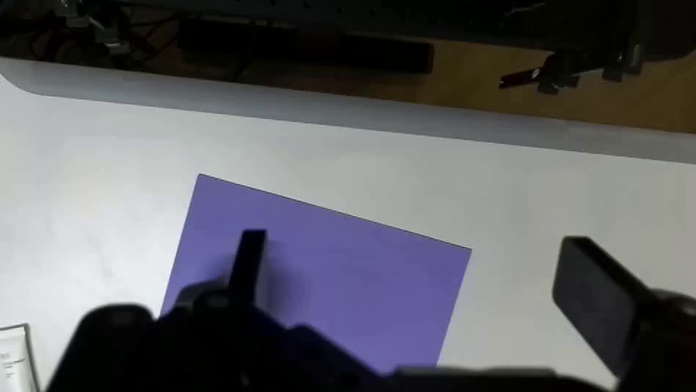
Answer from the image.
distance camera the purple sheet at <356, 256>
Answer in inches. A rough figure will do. about 24 in
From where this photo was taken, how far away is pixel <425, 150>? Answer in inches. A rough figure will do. about 24 in
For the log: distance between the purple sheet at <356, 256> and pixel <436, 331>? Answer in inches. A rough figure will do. about 5 in
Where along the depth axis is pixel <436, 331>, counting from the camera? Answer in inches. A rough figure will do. about 26 in
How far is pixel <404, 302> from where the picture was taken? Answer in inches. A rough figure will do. about 25 in
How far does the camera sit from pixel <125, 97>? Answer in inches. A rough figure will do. about 22 in
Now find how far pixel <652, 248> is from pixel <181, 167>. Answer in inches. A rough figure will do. about 22 in
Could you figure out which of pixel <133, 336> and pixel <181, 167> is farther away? pixel <181, 167>
